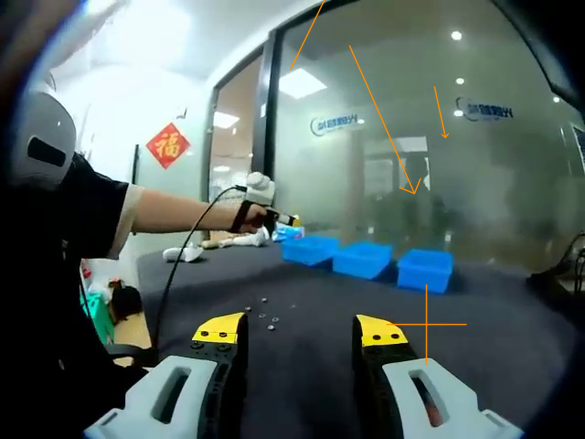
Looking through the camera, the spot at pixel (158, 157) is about 1.290 meters away.
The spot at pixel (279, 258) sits 0.593 meters from the camera.
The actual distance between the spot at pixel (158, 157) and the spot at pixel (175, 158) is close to 0.174 meters.
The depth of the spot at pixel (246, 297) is 0.323 meters.
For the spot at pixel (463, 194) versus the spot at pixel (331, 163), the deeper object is the spot at pixel (331, 163).
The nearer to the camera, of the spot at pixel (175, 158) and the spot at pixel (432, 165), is the spot at pixel (432, 165).
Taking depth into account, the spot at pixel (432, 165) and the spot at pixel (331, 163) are 0.414 meters apart.
